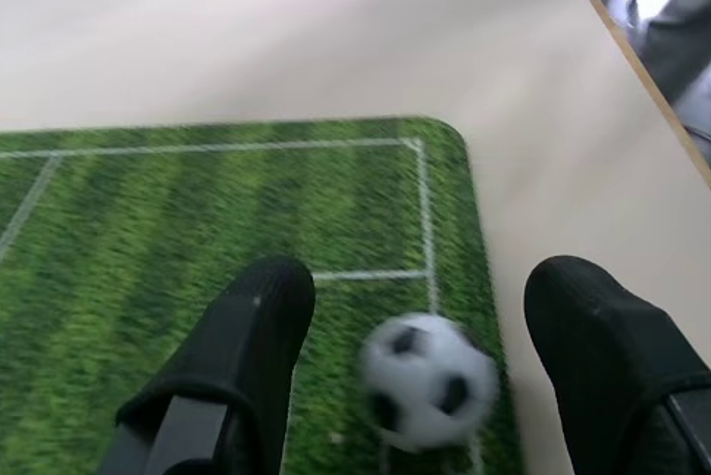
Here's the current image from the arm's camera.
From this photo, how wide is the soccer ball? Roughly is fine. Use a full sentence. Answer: To fit around the soccer ball, the fingers should spread 2cm.
